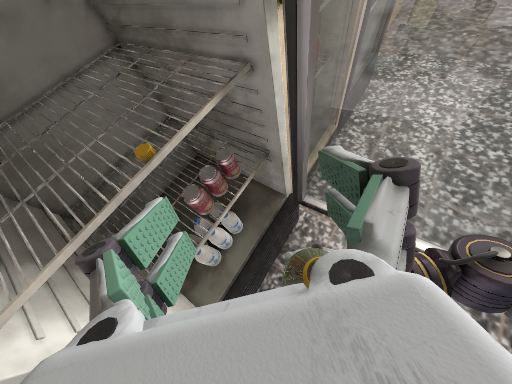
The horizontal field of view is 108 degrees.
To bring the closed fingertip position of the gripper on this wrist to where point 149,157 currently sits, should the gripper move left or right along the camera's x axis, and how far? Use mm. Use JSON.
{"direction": "left", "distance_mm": 189}

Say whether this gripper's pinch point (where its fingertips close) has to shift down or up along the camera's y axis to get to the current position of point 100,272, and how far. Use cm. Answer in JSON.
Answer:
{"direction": "down", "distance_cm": 1.7}

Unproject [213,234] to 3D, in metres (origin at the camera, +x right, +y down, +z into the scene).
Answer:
(-0.170, 0.170, 0.742)

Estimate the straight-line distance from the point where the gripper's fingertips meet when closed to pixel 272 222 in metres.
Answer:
0.815

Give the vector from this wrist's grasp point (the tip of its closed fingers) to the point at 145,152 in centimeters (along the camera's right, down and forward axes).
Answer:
(-19.1, -8.1, 19.7)

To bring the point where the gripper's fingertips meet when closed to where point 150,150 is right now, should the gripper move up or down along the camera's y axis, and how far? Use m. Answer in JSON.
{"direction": "up", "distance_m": 0.086}

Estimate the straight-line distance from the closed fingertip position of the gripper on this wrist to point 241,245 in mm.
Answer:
784

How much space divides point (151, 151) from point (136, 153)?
25mm

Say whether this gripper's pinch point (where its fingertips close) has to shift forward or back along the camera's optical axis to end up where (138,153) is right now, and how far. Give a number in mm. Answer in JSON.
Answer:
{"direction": "forward", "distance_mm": 200}

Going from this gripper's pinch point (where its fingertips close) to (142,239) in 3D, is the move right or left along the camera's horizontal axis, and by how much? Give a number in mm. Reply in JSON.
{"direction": "left", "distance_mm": 55}

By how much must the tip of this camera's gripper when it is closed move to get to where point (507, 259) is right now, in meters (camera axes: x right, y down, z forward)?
(0.282, 0.063, 0.076)

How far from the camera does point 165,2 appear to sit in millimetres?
424

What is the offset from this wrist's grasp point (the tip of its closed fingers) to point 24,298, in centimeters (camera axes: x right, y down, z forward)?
(-32.1, 13.8, 13.1)

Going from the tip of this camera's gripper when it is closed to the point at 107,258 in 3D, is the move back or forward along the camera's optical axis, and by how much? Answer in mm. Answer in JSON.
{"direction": "back", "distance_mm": 55}

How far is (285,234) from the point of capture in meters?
1.042

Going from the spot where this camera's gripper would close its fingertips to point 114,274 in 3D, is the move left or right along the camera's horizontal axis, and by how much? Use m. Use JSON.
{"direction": "left", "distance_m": 0.044}

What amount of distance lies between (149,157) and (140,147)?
0.082 ft

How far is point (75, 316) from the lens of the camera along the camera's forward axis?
37.9 centimetres

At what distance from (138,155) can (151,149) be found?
24 millimetres

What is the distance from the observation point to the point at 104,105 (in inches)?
28.40
